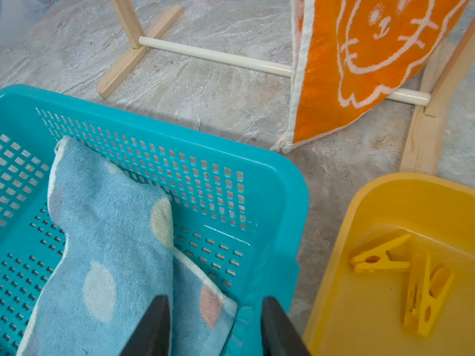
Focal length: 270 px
depth from camera for the smooth yellow tub at 460,188
Use m. Use a full sentence.
The distance between the camera and the smooth yellow tub at 460,188 comes out to 0.199 metres.

depth from camera for the perforated teal basket at 270,172
Use m. Use a full sentence.
The distance between the camera and the perforated teal basket at 270,172 comes out to 0.194 metres.

depth from camera for the soft blue towel at 102,261
Use m. Use a full sentence.
The distance between the camera and the soft blue towel at 102,261 comes out to 0.218 metres.

Sideways distance, fingertips to the perforated teal basket at 270,172? Use m. Use a full sentence.
The lateral offset of the perforated teal basket at 270,172 from the gripper fingertips is 0.033 metres to the right.

